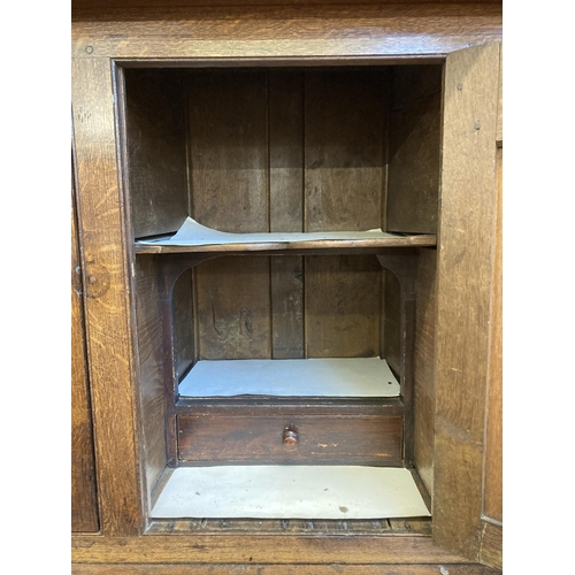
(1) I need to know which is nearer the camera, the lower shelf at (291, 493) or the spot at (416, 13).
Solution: spot at (416, 13)
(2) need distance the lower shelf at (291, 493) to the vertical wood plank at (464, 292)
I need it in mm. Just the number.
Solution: 390
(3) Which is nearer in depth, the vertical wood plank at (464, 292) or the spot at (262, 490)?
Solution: vertical wood plank at (464, 292)
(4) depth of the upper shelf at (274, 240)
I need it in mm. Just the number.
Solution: 809
